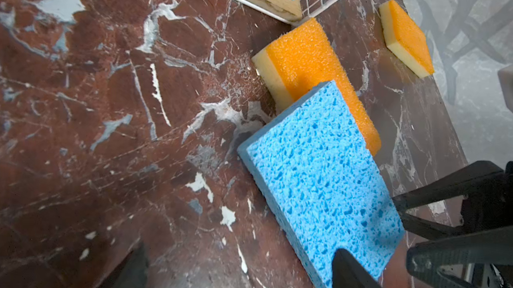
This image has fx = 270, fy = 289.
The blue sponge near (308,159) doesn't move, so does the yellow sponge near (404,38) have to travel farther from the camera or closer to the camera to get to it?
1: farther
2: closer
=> 2
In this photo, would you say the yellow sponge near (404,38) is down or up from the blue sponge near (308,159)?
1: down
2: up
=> 2
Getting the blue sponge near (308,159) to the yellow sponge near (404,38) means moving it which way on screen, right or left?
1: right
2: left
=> 1
